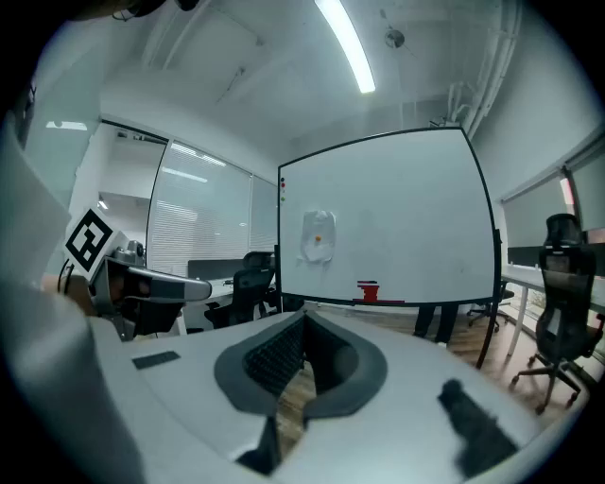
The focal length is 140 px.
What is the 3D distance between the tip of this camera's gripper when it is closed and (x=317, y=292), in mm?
716

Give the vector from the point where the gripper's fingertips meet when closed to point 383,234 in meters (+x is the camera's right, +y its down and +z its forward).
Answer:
(0.382, -0.085, 0.521)

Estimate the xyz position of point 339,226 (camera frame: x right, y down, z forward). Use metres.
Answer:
(0.187, -0.081, 0.738)

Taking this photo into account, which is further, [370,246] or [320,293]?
[320,293]

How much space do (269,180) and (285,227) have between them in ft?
6.942

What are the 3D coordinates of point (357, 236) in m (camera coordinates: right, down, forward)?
(0.267, -0.024, 0.688)

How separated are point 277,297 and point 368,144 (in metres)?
1.104

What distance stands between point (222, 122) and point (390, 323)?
163.47 inches

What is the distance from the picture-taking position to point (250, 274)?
3.769ft

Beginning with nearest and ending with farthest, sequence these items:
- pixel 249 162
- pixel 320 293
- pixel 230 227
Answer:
1. pixel 320 293
2. pixel 230 227
3. pixel 249 162

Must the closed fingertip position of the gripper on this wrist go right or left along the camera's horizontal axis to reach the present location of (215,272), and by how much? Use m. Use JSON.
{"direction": "left", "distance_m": 1.099}

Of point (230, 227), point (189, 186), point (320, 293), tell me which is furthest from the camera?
point (230, 227)

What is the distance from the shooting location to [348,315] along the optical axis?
237.5 centimetres

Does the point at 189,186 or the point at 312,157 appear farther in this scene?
the point at 189,186

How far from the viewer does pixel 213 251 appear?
1.672 m

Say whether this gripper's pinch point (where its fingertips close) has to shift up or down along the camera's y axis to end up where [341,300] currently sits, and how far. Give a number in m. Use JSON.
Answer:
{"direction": "down", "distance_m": 0.254}

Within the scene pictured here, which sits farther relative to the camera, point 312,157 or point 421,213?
point 312,157

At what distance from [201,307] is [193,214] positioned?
3.791ft

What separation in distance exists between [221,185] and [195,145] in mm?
673

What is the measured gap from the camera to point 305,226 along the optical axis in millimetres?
838

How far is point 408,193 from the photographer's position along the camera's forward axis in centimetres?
57.2

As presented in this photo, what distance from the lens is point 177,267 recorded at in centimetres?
126.4

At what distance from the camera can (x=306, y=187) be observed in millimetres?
855

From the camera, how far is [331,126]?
2655mm

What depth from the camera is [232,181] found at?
6.352ft

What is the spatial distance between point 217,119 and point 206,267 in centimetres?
222.7

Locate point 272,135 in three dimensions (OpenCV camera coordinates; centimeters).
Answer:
(-70.0, -234.6, 269.5)
